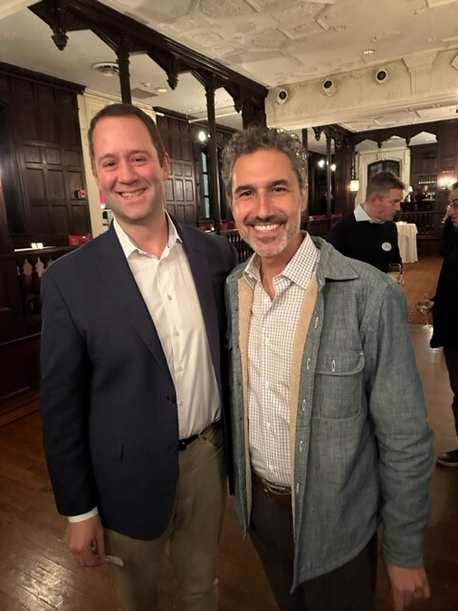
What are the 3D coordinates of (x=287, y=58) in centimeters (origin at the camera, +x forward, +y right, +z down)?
(620, 87, -367)

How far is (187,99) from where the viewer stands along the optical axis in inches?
327

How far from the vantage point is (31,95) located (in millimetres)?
6691

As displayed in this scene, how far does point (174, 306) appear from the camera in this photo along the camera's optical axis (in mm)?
1295

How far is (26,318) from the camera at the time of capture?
4.45m

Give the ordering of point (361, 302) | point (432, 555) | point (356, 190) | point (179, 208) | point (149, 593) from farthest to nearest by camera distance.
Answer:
1. point (356, 190)
2. point (179, 208)
3. point (432, 555)
4. point (149, 593)
5. point (361, 302)

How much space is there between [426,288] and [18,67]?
8.08 meters

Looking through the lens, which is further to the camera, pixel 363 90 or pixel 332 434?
pixel 363 90

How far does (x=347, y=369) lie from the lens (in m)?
1.02

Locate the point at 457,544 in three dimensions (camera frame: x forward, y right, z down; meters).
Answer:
(2.12, 1.16, 1.21)

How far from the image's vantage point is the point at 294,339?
43.0 inches

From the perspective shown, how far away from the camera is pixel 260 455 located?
4.01ft

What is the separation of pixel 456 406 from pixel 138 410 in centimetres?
235

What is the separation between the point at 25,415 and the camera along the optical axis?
377 cm

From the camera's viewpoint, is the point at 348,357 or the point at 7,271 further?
the point at 7,271

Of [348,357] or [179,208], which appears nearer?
[348,357]

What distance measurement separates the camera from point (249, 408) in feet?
4.01

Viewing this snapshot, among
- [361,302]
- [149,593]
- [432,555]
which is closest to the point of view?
[361,302]

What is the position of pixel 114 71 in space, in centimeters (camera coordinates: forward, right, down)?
(638, -176, -359)

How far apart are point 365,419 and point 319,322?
0.29m

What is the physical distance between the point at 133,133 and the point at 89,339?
0.64 metres

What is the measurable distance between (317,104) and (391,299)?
752 centimetres

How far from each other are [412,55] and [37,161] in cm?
619
